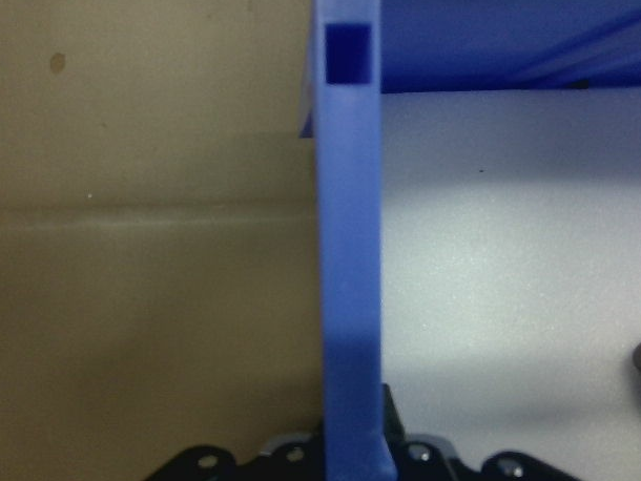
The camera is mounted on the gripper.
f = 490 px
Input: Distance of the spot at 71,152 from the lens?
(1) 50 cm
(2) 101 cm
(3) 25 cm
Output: 3
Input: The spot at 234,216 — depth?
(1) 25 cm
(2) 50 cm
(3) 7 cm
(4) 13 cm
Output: 1
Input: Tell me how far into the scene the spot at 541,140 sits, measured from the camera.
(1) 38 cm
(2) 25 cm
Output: 2
